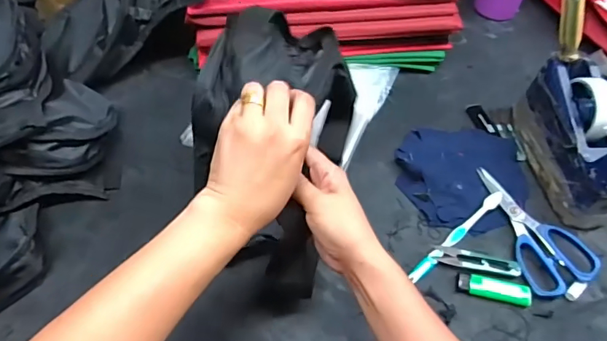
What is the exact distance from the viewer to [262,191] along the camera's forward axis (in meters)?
0.339

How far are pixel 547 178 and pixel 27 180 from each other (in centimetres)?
64.4

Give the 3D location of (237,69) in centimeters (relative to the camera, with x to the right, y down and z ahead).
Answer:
(-5.9, -9.0, 40.6)

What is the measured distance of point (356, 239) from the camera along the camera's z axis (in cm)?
37.0

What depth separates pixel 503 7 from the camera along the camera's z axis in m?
0.800

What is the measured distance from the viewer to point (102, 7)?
2.141 feet

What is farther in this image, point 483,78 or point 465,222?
point 483,78

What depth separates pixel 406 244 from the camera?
0.547 meters

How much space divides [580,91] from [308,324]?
17.36 inches

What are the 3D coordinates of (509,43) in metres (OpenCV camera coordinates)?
(0.355, -0.220, 0.781)

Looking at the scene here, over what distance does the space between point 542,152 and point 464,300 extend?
240 millimetres

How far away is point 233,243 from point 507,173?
429mm

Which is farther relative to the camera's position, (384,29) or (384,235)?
(384,29)

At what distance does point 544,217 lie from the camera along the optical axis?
575 mm

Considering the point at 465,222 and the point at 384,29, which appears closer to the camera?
the point at 465,222

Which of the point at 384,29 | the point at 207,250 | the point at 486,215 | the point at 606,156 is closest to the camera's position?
the point at 207,250

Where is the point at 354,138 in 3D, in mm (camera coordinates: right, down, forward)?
(71, -44, 634)

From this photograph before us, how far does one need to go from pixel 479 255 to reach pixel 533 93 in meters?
0.249

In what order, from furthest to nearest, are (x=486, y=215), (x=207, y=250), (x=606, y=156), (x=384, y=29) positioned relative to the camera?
(x=384, y=29)
(x=486, y=215)
(x=606, y=156)
(x=207, y=250)

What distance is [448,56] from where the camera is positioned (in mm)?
750

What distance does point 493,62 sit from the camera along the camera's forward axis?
746mm

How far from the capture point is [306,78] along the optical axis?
43.5 centimetres

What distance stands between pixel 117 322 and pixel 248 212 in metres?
0.113
